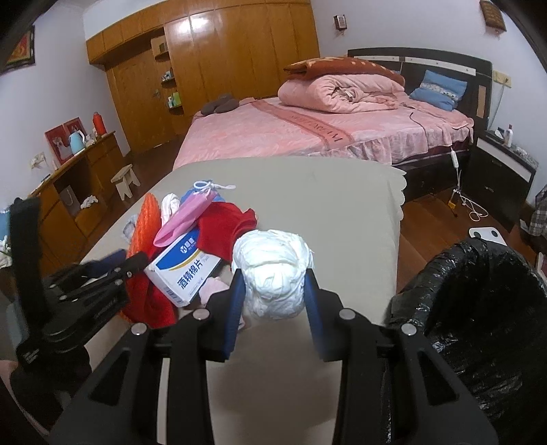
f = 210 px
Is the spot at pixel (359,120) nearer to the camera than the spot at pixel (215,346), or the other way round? spot at pixel (215,346)
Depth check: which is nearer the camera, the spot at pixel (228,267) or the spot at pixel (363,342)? spot at pixel (363,342)
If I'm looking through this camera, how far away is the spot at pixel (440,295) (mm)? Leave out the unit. 142
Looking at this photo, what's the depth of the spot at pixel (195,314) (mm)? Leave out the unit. 75
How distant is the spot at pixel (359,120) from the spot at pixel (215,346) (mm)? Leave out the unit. 1071
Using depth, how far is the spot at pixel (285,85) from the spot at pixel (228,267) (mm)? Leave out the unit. 1432
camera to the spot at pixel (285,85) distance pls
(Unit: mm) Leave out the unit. 1240
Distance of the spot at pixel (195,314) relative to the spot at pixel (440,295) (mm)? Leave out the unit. 202
